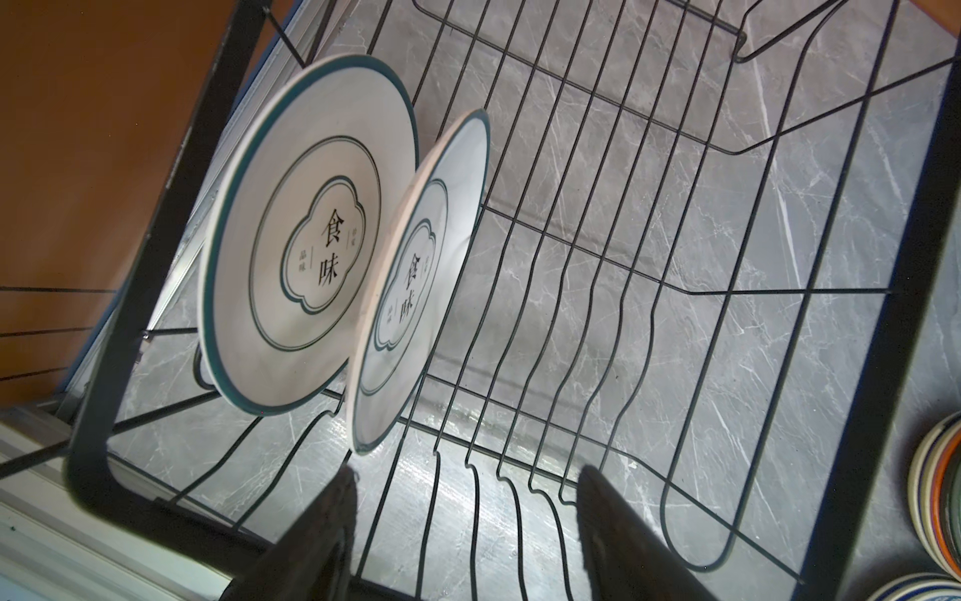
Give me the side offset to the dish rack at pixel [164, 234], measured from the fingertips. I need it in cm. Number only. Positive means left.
11.1
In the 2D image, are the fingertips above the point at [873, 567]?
yes
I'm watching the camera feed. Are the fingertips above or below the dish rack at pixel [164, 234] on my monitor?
below
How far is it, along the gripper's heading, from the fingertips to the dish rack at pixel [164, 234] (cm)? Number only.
6.1
